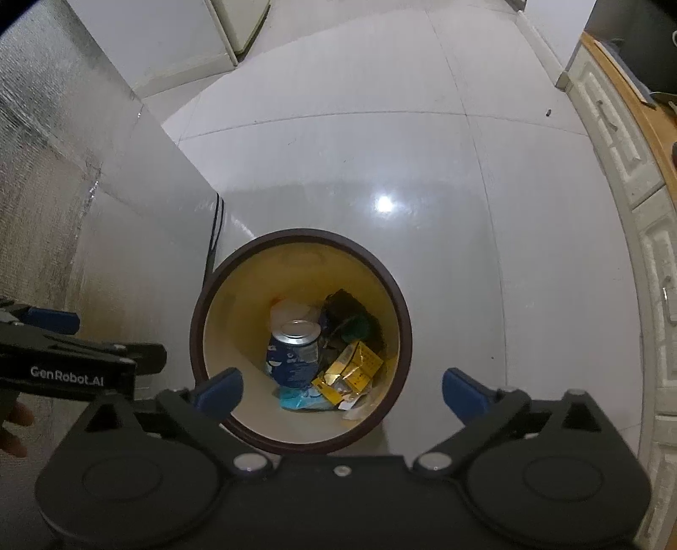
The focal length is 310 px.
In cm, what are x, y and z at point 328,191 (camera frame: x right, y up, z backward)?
(-3.8, 22.3, -66.2)

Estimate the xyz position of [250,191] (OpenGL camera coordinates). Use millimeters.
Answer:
(-224, 239, -683)

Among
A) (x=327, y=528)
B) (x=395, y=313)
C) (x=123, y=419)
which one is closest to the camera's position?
(x=327, y=528)

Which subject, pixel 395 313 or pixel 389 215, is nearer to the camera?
pixel 395 313

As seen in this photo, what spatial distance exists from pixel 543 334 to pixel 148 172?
78.1 cm

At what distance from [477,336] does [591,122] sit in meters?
0.739

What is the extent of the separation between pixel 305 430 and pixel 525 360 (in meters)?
0.446

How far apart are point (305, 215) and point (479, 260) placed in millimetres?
375

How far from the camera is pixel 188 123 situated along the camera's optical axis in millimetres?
770

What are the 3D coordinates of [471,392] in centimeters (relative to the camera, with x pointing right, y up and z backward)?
(4.6, -3.6, -10.5)

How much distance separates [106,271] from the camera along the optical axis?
1.064 feet

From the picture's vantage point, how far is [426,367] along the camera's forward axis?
1.849 feet

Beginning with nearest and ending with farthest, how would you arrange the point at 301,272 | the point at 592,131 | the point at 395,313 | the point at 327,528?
the point at 327,528, the point at 395,313, the point at 301,272, the point at 592,131

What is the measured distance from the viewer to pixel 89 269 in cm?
29.1

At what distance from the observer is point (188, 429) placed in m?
0.065

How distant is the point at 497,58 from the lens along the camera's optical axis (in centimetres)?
73.6

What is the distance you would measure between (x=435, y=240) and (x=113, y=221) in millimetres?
569

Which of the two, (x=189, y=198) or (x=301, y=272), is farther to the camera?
(x=189, y=198)

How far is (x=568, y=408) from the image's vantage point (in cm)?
6.9

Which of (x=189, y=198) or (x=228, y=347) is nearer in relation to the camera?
(x=228, y=347)

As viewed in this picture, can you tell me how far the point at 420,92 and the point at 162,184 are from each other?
683mm

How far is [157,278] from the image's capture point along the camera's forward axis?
449 mm

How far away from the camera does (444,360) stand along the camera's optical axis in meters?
0.564
